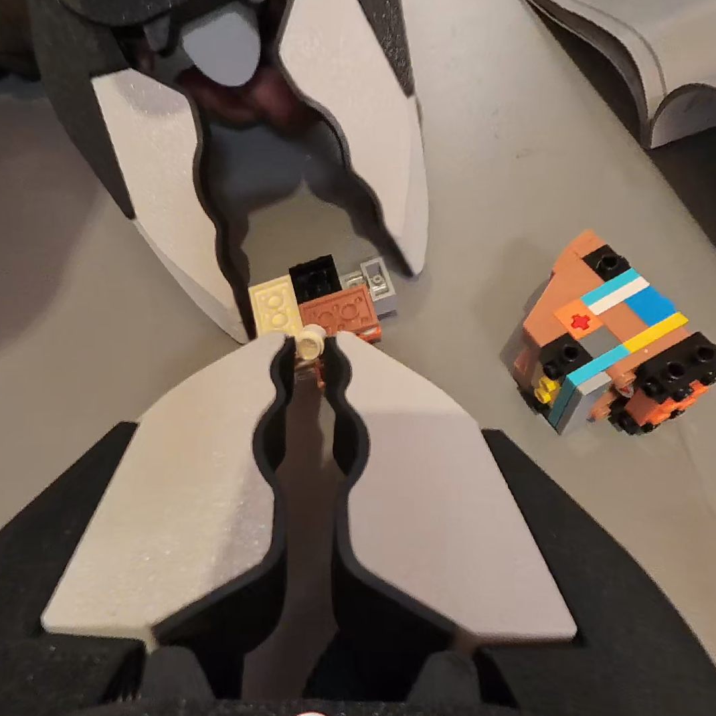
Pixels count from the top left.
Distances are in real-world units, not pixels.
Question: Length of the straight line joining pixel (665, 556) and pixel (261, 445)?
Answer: About 11.7 cm

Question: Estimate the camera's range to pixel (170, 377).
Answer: About 19.5 cm

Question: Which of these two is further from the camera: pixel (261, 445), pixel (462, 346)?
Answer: Pixel (462, 346)

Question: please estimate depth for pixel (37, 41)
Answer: About 14.9 cm

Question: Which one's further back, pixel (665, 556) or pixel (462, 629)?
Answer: Pixel (665, 556)

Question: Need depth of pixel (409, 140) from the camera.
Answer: About 16.8 cm

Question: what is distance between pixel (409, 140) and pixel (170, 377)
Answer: About 11.6 cm

